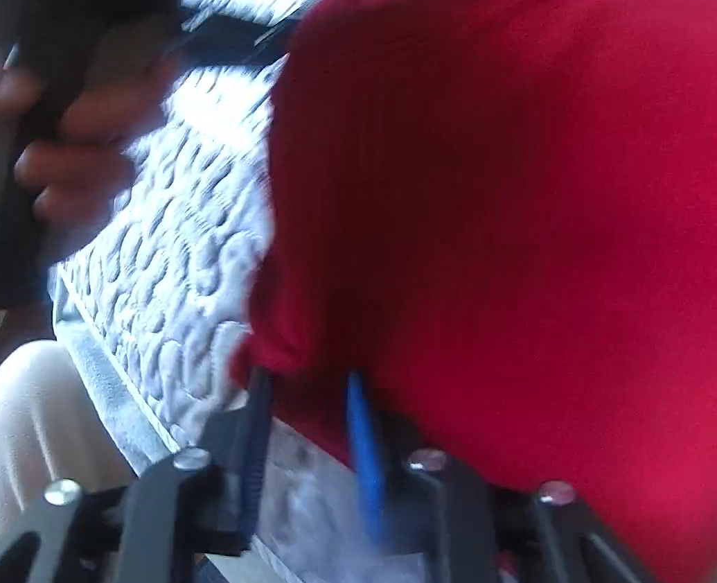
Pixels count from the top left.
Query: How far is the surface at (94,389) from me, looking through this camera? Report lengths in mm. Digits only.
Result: 244
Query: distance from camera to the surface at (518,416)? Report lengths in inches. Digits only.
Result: 4.9
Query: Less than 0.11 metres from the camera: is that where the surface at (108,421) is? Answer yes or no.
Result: No
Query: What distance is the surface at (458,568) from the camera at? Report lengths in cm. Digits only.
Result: 5.4
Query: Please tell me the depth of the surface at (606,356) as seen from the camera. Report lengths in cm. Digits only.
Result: 11.8
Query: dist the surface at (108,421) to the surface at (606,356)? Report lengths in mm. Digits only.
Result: 273
